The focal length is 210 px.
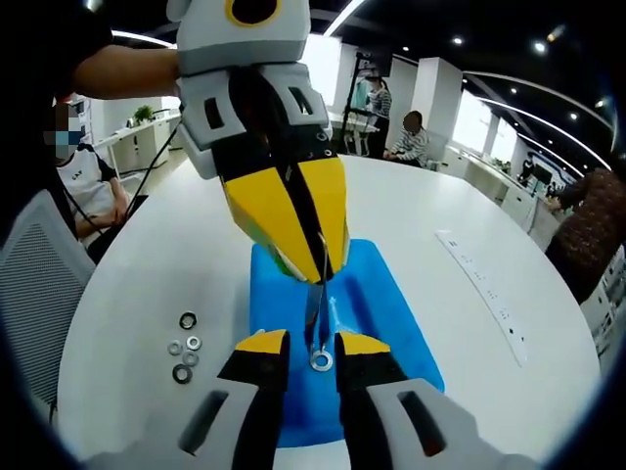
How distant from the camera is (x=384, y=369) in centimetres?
6.6

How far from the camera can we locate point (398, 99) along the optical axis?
3.253 meters

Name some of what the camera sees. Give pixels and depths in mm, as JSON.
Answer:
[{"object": "blue container", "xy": [391, 324], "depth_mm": 160}, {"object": "washer", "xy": [320, 361], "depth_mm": 153}, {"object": "white table", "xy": [148, 284], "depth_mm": 181}]

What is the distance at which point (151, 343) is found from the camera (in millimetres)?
131

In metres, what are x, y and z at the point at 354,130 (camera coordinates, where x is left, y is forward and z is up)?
(-0.432, 1.978, 1.170)

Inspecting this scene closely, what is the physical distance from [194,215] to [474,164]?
3.154 meters

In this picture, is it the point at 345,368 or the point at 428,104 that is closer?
the point at 345,368

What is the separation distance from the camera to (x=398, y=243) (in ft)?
1.007

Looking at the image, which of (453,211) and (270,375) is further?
(453,211)

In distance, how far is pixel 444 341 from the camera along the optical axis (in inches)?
6.87

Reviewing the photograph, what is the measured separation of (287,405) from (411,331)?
112 millimetres

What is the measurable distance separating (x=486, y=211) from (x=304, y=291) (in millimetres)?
706

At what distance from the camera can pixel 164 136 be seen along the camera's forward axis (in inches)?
93.77

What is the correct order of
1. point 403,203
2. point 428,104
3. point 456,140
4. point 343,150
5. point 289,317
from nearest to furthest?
point 289,317 → point 403,203 → point 343,150 → point 428,104 → point 456,140

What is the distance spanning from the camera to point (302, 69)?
0.099 meters

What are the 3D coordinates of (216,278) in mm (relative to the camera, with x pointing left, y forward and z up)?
(109, 210, -44)

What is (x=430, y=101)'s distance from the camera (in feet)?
9.044

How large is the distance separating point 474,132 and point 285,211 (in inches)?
221.68
